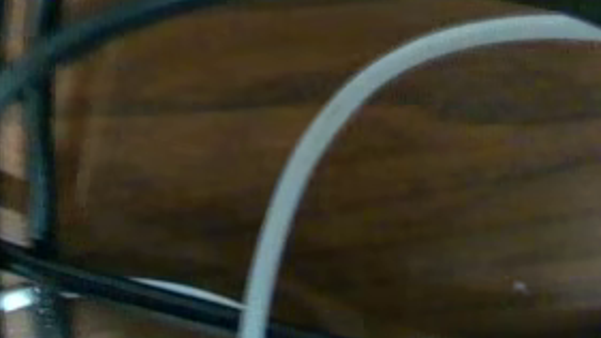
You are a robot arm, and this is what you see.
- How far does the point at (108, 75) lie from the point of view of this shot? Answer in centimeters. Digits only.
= 11
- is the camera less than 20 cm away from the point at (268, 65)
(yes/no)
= Yes.
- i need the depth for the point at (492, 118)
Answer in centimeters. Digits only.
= 11
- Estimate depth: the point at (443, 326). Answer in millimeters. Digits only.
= 111
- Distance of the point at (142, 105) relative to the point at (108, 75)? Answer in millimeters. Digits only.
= 8
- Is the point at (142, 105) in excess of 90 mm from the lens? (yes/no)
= Yes.
